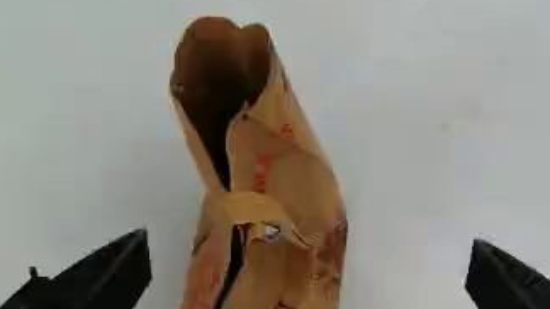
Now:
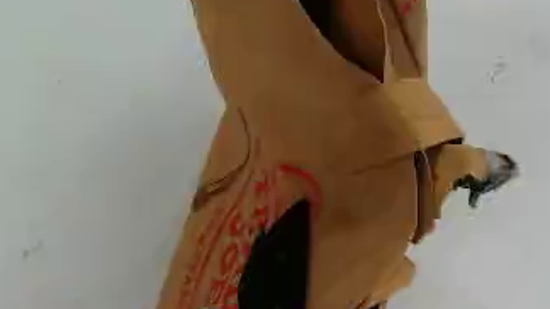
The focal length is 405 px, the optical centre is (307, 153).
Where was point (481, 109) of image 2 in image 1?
[430, 160]
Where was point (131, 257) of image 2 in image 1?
[175, 275]
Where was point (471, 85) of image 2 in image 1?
[423, 142]
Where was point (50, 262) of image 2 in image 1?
hidden
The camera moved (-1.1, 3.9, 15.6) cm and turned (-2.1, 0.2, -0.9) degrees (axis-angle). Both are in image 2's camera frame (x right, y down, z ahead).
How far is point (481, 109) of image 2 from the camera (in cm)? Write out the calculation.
Match in image 1: (430, 160)
Lens distortion: small
Without the rotation = (430, 160) rotated by (2.1, -0.2, 0.9) degrees = (428, 147)
Shift in x = 428 - 481 = -53 px
Pixels from centre = 428 - 307 = 121 px
Depth = (focal length * move right - pixels from centre * move ahead) / shift = (405 * (-1.1) - 121 * 15.6) / (-53) = (-445.5 - 1887.6) / (-53) = -2333.1 / (-53) = 44.0 cm
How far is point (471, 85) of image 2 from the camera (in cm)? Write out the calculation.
Match in image 1: (423, 142)
Lens distortion: small
Without the rotation = (423, 142) rotated by (2.1, -0.2, 0.9) degrees = (422, 129)
Shift in x = 422 - 471 = -49 px
Pixels from centre = 422 - 307 = 115 px
Depth = (focal length * move right - pixels from centre * move ahead) / shift = (405 * (-1.1) - 115 * 15.6) / (-49) = (-445.5 - 1794) / (-49) = -2239.5 / (-49) = 45.7 cm
